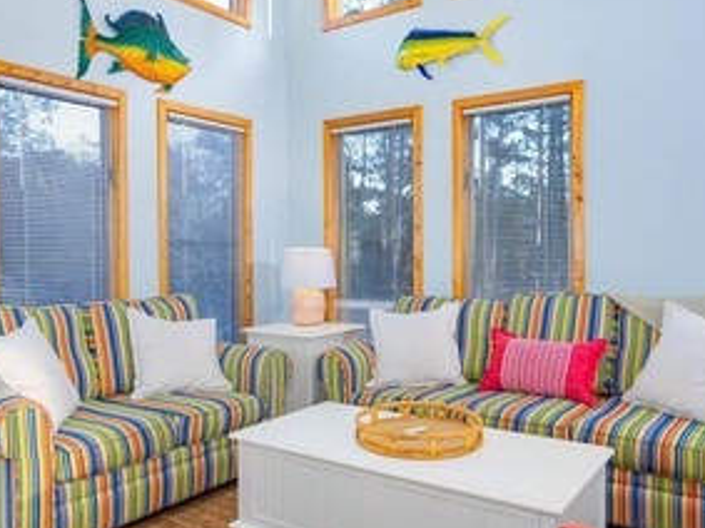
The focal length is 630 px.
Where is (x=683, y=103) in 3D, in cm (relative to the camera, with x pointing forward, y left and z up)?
(328, -171, 83)

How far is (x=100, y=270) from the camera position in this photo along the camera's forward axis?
3682mm

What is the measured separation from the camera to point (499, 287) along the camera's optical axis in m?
3.96

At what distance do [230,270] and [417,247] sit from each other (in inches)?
53.3

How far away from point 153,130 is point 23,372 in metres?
1.78

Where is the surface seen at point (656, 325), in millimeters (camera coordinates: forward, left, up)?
(3089, -1470, -293)

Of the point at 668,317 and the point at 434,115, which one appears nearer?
the point at 668,317

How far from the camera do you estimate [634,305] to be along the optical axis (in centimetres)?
319

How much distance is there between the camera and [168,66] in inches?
153

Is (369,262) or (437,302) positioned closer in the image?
(437,302)

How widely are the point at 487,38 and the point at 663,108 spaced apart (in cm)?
111

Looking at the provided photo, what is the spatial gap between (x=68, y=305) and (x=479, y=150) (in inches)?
101

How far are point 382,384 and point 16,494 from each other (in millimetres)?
1762

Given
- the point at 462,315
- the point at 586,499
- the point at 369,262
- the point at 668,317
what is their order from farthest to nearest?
the point at 369,262
the point at 462,315
the point at 668,317
the point at 586,499

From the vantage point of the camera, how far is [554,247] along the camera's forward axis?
3.74m

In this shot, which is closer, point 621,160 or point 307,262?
point 621,160

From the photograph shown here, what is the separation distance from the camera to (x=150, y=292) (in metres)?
3.86

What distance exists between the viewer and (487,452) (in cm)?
222

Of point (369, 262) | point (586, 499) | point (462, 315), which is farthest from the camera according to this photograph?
point (369, 262)

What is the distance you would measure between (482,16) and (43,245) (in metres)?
2.88

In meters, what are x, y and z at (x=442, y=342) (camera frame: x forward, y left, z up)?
(3.46, -0.49, -0.42)

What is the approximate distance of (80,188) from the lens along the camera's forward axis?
3.56m

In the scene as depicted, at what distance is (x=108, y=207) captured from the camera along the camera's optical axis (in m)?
3.69
